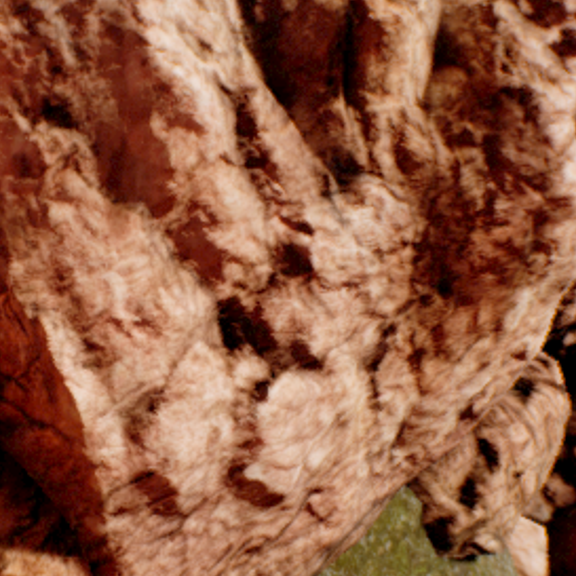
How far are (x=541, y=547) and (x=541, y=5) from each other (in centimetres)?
598

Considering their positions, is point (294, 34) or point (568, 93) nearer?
point (294, 34)

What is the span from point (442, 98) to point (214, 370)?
2.73 metres

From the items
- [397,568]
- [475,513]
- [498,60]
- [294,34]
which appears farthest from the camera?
[475,513]

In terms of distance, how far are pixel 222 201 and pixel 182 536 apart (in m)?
2.77

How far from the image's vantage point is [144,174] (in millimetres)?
4960

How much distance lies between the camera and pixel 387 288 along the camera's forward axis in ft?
18.7

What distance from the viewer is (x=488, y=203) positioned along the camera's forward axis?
569 cm

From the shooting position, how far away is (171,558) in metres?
5.48

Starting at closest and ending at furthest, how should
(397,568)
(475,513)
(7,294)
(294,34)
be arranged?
1. (7,294)
2. (294,34)
3. (397,568)
4. (475,513)

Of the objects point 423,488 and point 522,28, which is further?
point 423,488

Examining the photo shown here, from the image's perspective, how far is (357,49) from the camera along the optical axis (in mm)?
5373

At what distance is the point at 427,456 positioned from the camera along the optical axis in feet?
22.8

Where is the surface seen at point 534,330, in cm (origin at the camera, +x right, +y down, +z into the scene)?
(213, 42, 669)

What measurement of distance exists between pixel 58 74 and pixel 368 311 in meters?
3.03

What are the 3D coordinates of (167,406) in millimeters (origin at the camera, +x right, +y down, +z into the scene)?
(-922, 904, 5012)

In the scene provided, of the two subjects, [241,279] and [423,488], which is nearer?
[241,279]

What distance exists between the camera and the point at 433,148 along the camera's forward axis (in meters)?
5.64

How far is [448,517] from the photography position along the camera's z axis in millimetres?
7421

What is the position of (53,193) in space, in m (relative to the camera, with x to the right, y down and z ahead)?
(-1.79, -0.72, 4.97)

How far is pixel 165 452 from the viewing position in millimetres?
5013

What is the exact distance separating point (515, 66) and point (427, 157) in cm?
90

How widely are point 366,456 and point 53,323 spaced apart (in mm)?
3189
